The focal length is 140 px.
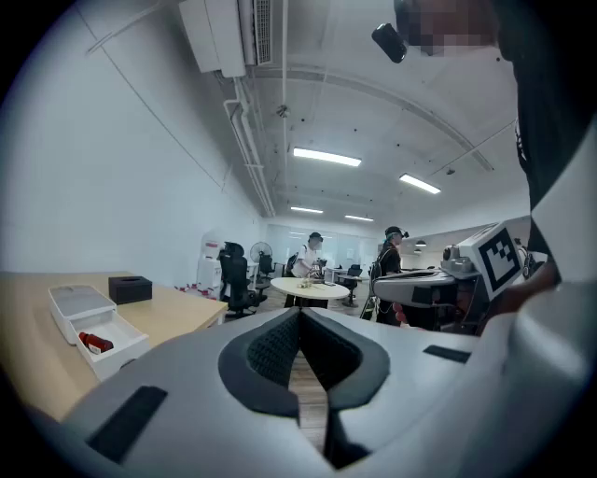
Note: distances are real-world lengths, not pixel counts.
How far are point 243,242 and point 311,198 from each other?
2.938 metres

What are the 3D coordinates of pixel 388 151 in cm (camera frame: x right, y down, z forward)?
(197.8, -192.6, 253.6)

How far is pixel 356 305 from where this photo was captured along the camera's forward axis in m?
3.240

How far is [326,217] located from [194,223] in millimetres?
4355

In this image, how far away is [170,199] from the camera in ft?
3.902

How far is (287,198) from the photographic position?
5410mm

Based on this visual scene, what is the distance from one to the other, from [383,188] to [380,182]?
36.6 centimetres

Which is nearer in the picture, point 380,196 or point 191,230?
point 191,230

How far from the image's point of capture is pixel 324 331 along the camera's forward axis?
0.074 metres

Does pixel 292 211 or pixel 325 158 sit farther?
pixel 292 211

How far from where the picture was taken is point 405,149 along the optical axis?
2326 millimetres

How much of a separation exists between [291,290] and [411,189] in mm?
4701

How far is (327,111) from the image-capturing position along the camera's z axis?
1.940 m

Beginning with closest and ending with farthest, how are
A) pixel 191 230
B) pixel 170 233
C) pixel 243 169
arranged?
1. pixel 170 233
2. pixel 191 230
3. pixel 243 169

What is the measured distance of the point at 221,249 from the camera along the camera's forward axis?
2167mm

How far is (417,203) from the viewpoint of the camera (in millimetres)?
4203

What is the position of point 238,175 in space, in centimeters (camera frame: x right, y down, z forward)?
(-139.8, -144.0, 290.5)

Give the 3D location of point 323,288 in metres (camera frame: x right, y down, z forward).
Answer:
(0.286, 0.607, 1.638)

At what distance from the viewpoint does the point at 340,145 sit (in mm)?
2705

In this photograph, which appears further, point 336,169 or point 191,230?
point 336,169

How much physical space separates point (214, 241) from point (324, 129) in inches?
113.70

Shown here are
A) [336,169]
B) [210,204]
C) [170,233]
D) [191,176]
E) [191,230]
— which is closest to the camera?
[170,233]

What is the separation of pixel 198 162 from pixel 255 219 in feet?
11.450
